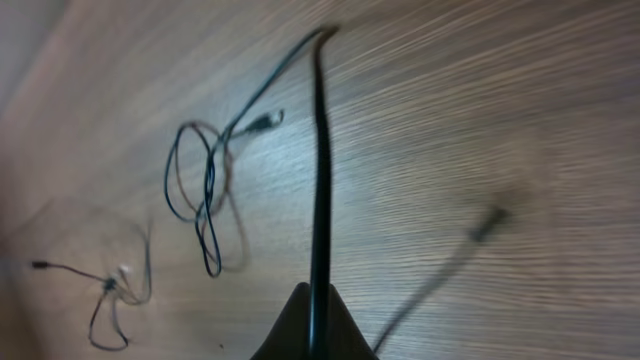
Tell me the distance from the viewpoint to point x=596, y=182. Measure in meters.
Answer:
0.157 m
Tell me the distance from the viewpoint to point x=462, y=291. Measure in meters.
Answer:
0.204 m
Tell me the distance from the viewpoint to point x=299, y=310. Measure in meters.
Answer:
0.073 m
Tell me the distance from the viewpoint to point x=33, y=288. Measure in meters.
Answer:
0.704 m
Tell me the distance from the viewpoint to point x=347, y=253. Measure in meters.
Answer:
0.244 m
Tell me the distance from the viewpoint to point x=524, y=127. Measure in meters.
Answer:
0.168 m
